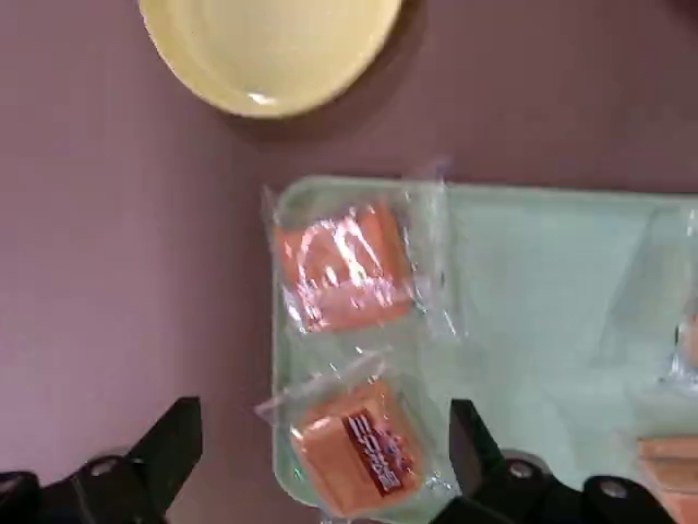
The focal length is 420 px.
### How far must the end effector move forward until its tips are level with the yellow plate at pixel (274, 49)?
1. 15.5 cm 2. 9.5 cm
1

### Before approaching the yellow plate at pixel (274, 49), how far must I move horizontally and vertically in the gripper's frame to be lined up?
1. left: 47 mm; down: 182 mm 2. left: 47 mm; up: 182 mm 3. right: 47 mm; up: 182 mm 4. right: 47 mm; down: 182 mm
2

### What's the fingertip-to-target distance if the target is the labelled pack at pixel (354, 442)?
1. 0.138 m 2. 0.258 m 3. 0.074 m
1

